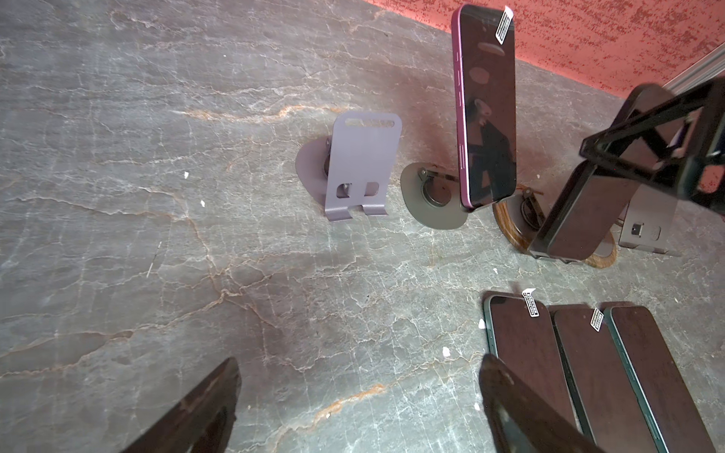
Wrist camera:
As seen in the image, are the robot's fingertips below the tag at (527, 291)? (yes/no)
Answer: yes
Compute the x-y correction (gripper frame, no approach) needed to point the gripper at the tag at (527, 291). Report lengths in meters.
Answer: right: 0.170m, then down: 0.082m
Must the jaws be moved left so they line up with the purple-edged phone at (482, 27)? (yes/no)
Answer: no
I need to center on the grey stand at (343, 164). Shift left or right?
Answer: left
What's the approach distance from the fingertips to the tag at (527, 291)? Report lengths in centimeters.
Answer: 13.6cm
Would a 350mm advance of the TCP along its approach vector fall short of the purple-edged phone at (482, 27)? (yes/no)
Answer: no
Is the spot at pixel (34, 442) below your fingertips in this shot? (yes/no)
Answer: yes
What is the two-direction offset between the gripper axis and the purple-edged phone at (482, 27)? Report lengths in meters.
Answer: right: 0.098m, then up: 0.127m
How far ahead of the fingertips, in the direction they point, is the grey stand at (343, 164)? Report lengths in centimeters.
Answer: 14.1cm
